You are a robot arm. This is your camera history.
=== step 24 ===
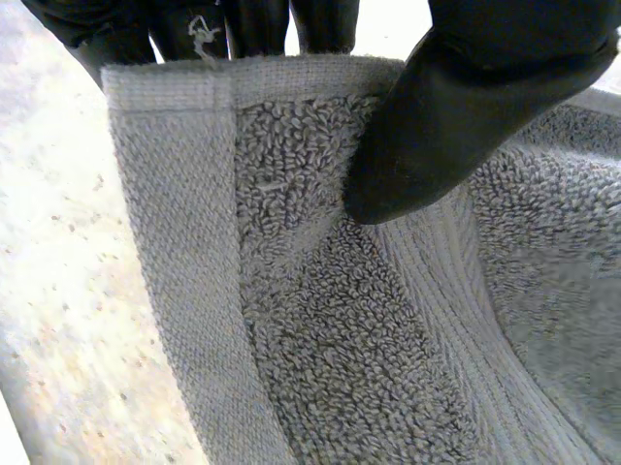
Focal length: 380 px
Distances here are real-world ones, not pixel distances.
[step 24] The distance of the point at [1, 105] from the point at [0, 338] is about sixty-four centimetres.
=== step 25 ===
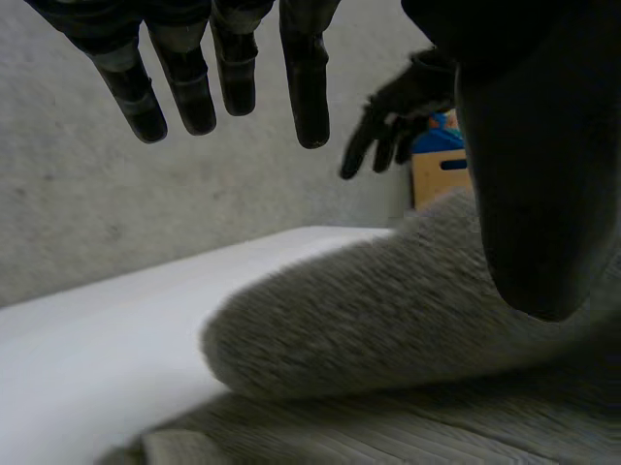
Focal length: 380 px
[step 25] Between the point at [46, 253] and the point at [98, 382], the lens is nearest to the point at [98, 382].
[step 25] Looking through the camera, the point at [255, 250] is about seventy centimetres away.
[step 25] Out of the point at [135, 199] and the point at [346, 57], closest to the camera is the point at [135, 199].
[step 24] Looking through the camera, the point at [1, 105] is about ninety-nine centimetres away.
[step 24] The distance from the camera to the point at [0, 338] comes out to seventy-two centimetres.
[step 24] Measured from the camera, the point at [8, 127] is ninety-five centimetres away.
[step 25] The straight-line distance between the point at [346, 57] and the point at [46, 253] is eighty-four centimetres.
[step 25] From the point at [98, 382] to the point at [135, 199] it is forty-two centimetres.
